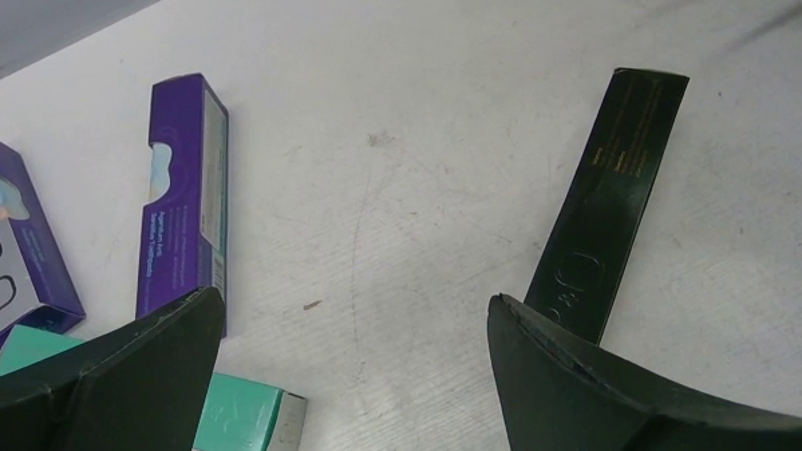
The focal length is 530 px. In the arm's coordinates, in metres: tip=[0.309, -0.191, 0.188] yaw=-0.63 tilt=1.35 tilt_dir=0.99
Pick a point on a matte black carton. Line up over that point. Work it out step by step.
Matte black carton: pixel (608, 197)
Going straight down, the gripper lands at: (423, 405)
Offset right in the picture ~ 0.107 m
Offset up in the picture ~ 0.096 m
Picture right, in the arm's axes = (cos(yaw), sin(yaw)) = (cos(-0.63), sin(-0.63)) = (0.808, -0.589)
Picture up, in the arm's axes = (-sin(yaw), cos(yaw)) = (0.589, 0.808)
Move = offset right * picture right + offset up * picture up = 0.107 * (0.808, -0.589) + 0.096 * (0.589, 0.808) = (0.143, 0.015) m
New position = tip + move = (0.309, -0.191) + (0.143, 0.015) = (0.452, -0.176) m
Length of the move = sqrt(0.143**2 + 0.015**2) = 0.144 m
Lined up already (within 0.02 m)? 0.144 >= 0.02, so no
